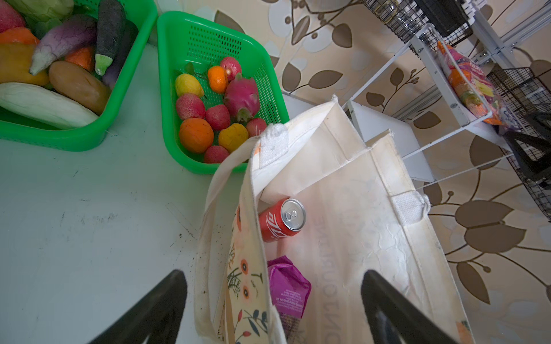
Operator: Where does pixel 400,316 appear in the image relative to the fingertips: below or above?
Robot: below
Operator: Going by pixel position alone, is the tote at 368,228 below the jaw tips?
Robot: no
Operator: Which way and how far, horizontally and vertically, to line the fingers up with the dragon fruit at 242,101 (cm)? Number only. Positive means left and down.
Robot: (+6.9, -2.8)
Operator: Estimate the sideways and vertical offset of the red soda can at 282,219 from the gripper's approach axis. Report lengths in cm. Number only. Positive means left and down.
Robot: (-1.5, +12.5)
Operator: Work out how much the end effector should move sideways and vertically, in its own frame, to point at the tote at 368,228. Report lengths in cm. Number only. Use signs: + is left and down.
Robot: (-13.6, +10.4)
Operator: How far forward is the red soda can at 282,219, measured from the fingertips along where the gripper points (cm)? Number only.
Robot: 19.6
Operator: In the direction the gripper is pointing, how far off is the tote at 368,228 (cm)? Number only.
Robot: 14.9
